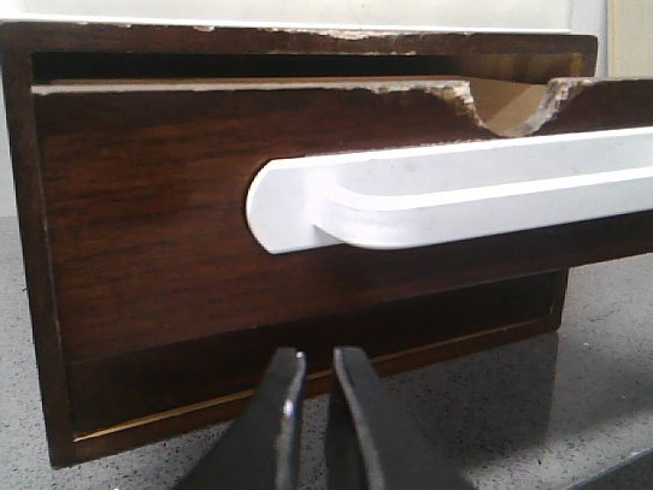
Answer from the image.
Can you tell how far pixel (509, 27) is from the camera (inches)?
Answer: 14 in
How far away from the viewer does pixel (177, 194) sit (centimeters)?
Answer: 17 cm
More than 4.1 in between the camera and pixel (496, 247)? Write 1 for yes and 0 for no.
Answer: 1
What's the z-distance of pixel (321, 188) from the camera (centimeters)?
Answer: 19 cm
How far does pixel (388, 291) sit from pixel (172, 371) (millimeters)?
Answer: 150 mm
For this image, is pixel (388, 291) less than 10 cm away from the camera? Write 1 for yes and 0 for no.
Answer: 0
